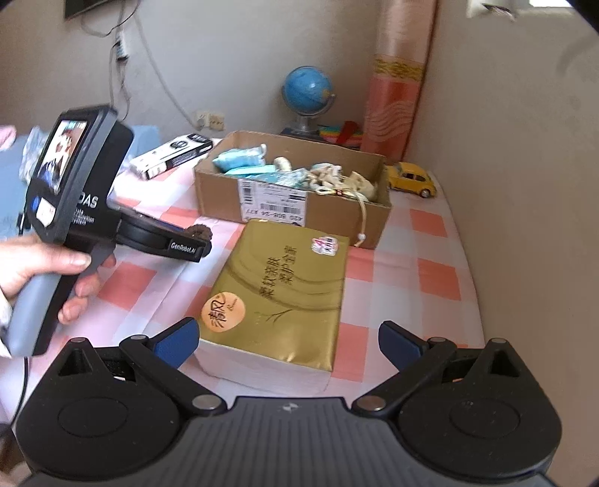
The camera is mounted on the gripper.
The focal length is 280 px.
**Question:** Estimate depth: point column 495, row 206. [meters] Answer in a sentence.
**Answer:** Measured from the camera, point column 495, row 206 is 0.275 meters away.

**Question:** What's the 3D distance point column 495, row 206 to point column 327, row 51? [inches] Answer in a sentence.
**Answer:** In the real scene, point column 495, row 206 and point column 327, row 51 are separated by 41.9 inches, point to point.

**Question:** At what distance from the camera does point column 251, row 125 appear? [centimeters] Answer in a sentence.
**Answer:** The distance between the lens and point column 251, row 125 is 127.5 centimeters.

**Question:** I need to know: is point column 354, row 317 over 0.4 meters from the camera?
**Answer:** no

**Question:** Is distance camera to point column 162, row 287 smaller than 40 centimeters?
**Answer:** yes

